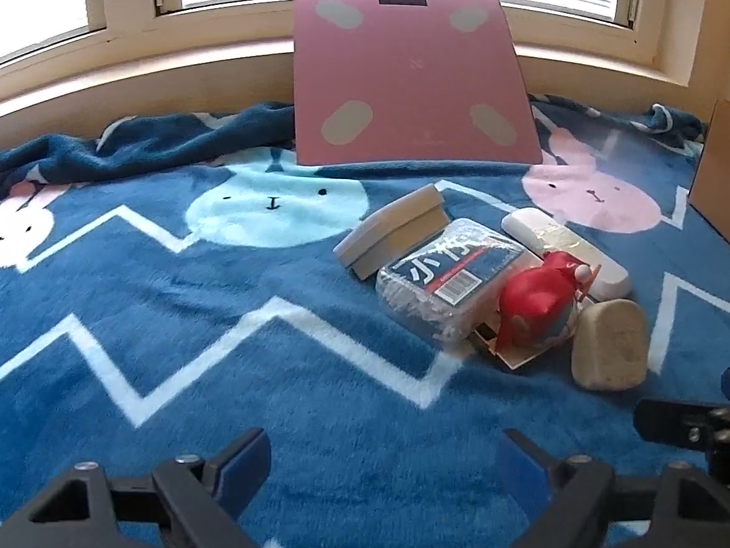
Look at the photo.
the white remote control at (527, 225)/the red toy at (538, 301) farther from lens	white remote control
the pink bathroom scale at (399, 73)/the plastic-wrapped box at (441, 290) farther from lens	pink bathroom scale
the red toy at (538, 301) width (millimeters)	40
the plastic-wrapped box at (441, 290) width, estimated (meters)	0.056
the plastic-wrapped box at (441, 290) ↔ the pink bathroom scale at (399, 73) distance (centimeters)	32.1
